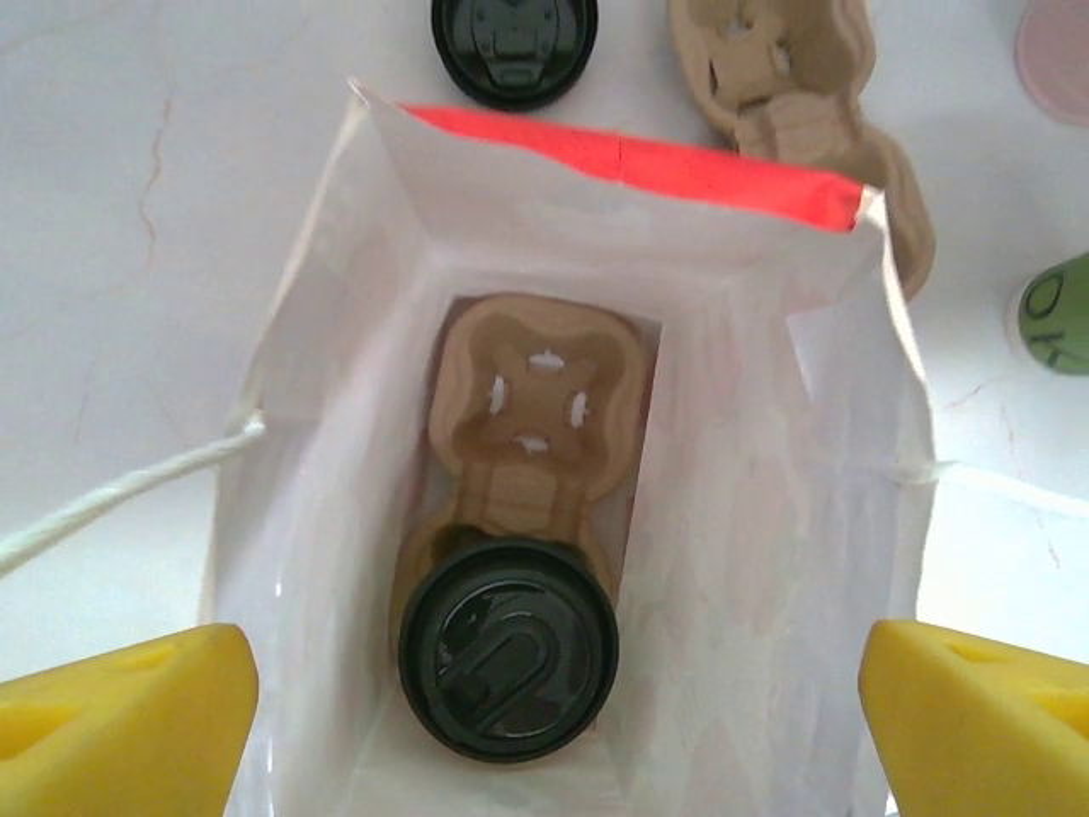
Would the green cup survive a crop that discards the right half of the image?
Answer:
no
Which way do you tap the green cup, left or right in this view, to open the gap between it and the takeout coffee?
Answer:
right
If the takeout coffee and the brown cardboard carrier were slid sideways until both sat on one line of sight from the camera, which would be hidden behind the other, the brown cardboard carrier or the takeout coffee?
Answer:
the brown cardboard carrier
